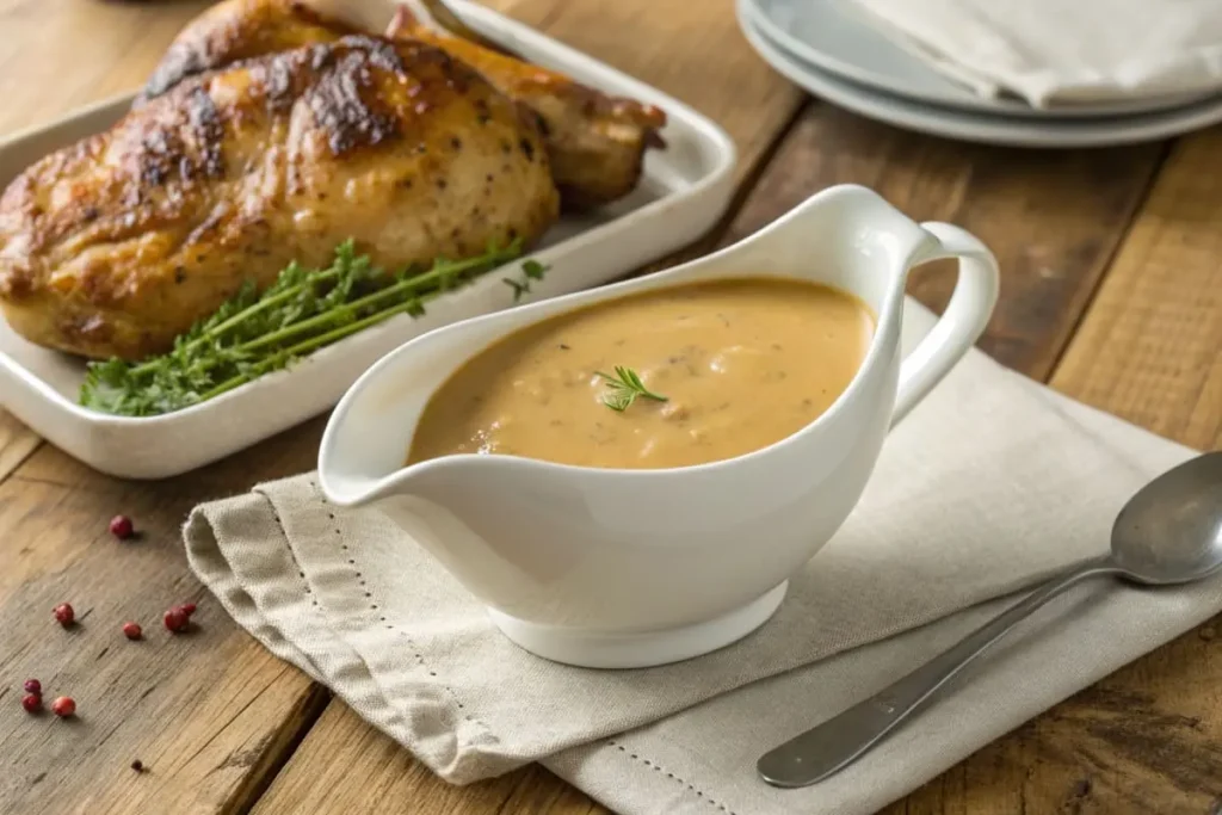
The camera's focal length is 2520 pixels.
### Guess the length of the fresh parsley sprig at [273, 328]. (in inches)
5.9 inches

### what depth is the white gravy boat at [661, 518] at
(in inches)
25.2 inches

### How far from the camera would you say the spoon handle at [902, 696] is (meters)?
0.668 meters

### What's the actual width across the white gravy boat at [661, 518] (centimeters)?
9.9 centimeters

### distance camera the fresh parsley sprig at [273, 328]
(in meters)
0.817 meters

